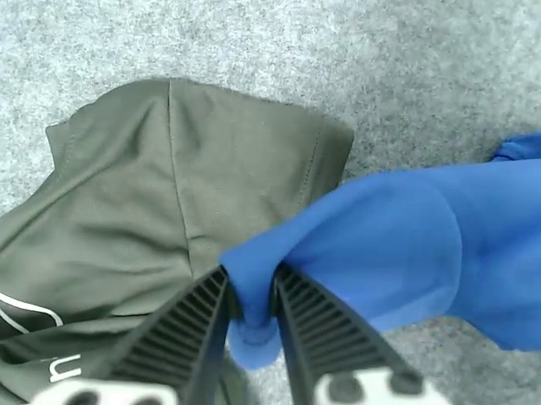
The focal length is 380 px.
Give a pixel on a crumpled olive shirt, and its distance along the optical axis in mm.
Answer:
(170, 194), 196 mm

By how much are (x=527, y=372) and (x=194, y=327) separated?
0.726 feet

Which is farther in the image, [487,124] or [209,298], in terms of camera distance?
[487,124]

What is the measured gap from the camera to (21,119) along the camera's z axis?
0.201 metres

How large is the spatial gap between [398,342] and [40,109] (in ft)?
0.754

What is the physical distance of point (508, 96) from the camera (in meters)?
0.187

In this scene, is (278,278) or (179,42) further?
(179,42)

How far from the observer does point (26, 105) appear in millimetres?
200

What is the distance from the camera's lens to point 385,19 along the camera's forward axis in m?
0.185

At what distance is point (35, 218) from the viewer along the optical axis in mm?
196

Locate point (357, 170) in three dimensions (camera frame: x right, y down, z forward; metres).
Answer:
(0.049, -0.015, 0.202)

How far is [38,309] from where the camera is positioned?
0.209 metres

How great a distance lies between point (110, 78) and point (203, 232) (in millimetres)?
92

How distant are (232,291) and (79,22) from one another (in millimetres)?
160

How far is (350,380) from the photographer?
0.245ft

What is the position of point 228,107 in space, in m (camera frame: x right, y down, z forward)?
(-0.018, -0.047, 0.196)

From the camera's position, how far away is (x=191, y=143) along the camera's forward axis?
0.194m
